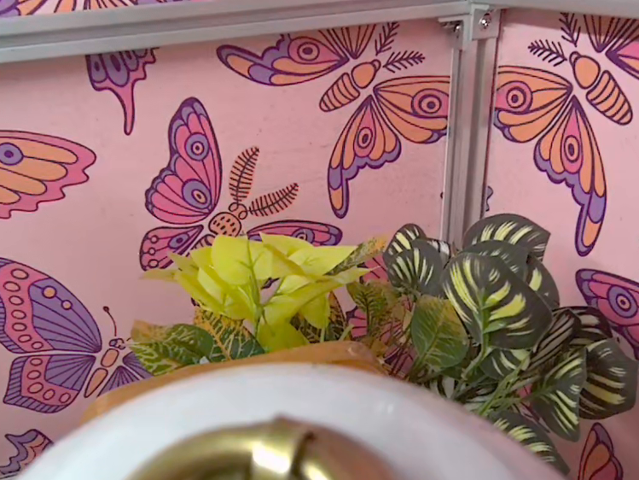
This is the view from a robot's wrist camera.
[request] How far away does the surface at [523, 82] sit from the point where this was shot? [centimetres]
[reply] 55.6 cm
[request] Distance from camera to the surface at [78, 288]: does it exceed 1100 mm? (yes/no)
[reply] No
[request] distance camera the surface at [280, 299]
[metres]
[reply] 0.324 m
